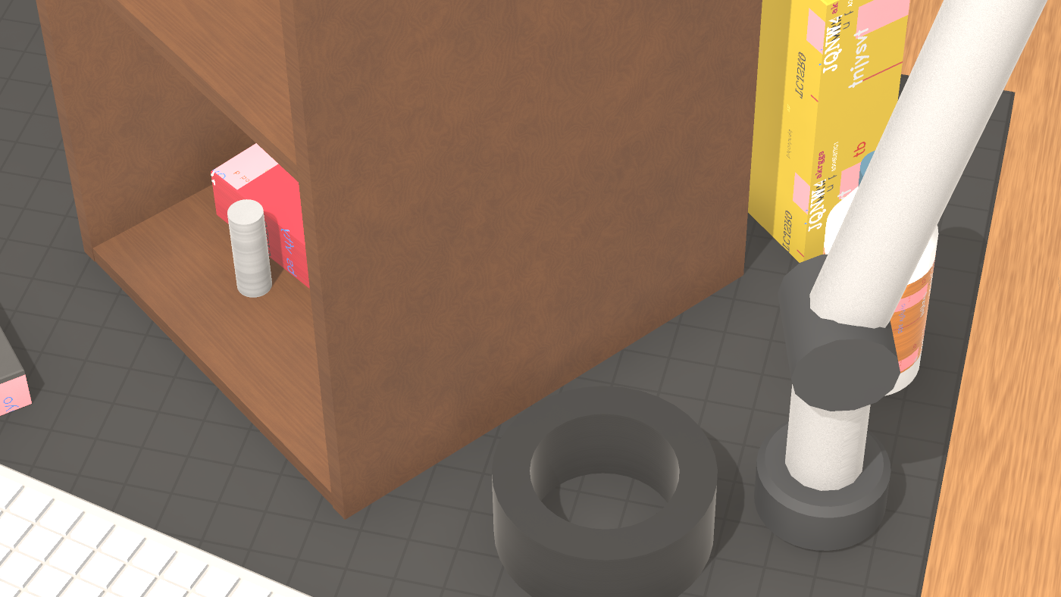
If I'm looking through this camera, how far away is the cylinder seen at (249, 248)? about 4.7 feet
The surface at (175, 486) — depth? about 4.5 feet
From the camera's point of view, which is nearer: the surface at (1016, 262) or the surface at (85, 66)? the surface at (85, 66)
